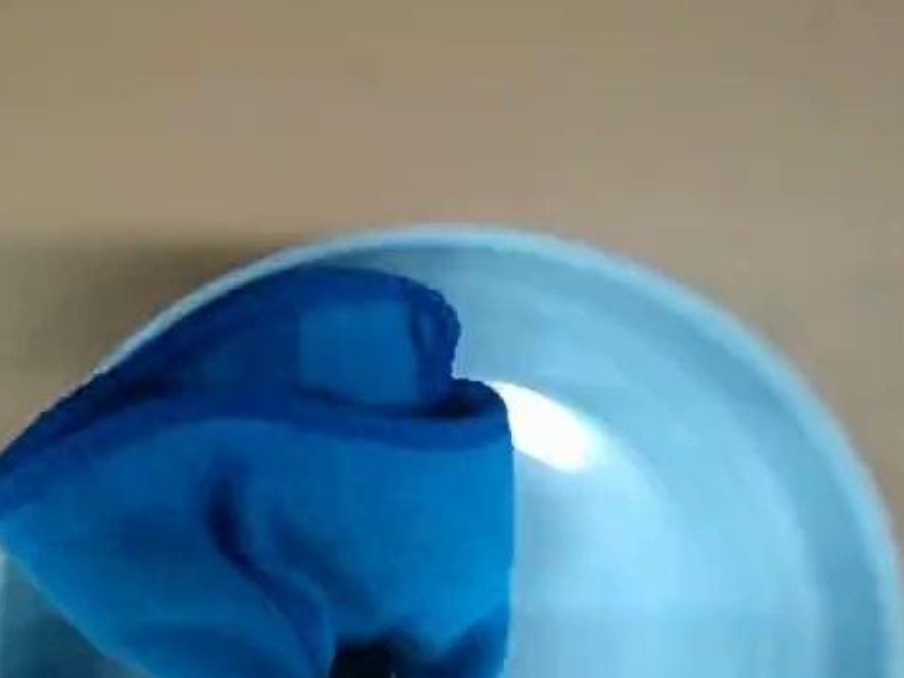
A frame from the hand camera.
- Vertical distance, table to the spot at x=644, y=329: 1.7 centimetres
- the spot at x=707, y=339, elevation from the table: 2.2 centimetres
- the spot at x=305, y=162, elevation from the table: 0.0 centimetres
